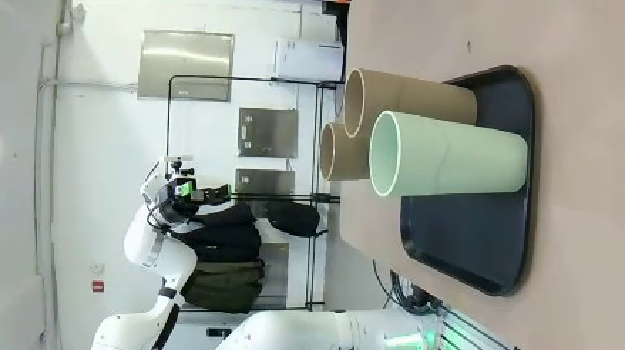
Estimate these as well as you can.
Operator: how wide the pale mint green tumbler is? Reply in plain English.
Robot: It's about 7.3cm across.
Operator: Tell me the distance from the viewpoint to the tan cup at pixel column 373, row 93. Reply in plain English.
Robot: That's 57.4cm.
Operator: The pale mint green tumbler or the tray, farther from camera? Reply in plain English.
Robot: The tray, by depth.
